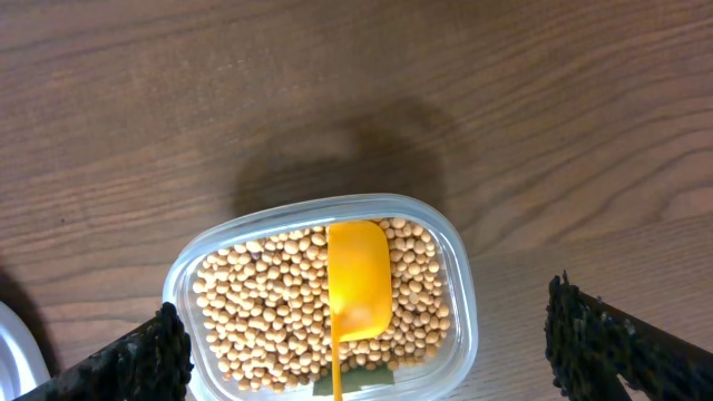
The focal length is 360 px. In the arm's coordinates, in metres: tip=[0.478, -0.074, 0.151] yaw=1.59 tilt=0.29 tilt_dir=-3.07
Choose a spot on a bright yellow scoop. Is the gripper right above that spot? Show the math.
Bright yellow scoop: at (358, 254)
Going straight down, the gripper lands at: (357, 239)
Error right in the image ~ 0.000 m
Error up in the image ~ -0.007 m
Image right, in the arm's axes = (cos(yaw), sin(yaw)) = (cos(1.59), sin(1.59)) = (-0.019, 1.000)
Image up, in the arm's axes = (-sin(yaw), cos(yaw)) = (-1.000, -0.019)
Move = error right * image right + error up * image up = 0.000 * (-0.019, 1.000) + (-0.007) * (-1.000, -0.019) = (0.007, 0.000) m
Goal = tip + move = (0.478, -0.074) + (0.007, 0.000) = (0.485, -0.074) m
Distance to move = sqrt(0.007**2 + 0.000**2) = 0.007 m
Lined up (within 0.02 m)? 0.007 < 0.02, so yes
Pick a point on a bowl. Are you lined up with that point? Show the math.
Bowl: at (425, 382)
Going straight down, the gripper lands at: (357, 239)
Error right in the image ~ 0.038 m
Error up in the image ~ -0.082 m
Image right, in the arm's axes = (cos(yaw), sin(yaw)) = (cos(1.59), sin(1.59)) = (-0.019, 1.000)
Image up, in the arm's axes = (-sin(yaw), cos(yaw)) = (-1.000, -0.019)
Move = error right * image right + error up * image up = 0.038 * (-0.019, 1.000) + (-0.082) * (-1.000, -0.019) = (0.081, 0.040) m
Goal = tip + move = (0.478, -0.074) + (0.081, 0.040) = (0.559, -0.034) m
Distance to move = sqrt(0.081**2 + 0.040**2) = 0.090 m
Lined up (within 0.02 m)? 0.090 >= 0.02, so no
